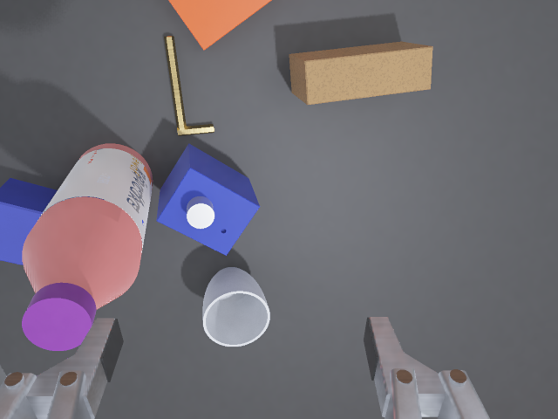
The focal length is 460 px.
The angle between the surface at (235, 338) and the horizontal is 89 degrees.
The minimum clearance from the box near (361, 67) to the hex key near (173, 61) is 72 millimeters.
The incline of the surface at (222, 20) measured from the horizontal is 0 degrees.
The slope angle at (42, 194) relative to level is 90 degrees.
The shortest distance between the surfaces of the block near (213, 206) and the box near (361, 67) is 84 millimeters.
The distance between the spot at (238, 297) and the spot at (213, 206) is 141 millimeters.
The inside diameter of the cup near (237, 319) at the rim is 54 millimeters.
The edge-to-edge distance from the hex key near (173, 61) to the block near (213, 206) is 8 millimeters.
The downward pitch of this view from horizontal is 64 degrees.
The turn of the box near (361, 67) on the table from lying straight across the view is 5 degrees.
